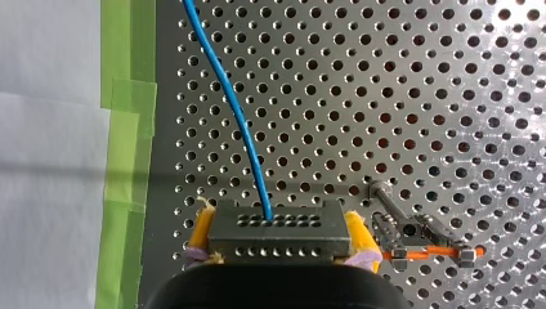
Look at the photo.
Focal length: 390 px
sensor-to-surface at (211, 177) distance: 336mm
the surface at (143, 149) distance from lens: 341mm
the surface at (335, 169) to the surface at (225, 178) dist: 93mm
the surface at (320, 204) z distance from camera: 324mm
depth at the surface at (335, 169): 318mm
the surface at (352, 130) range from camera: 314mm
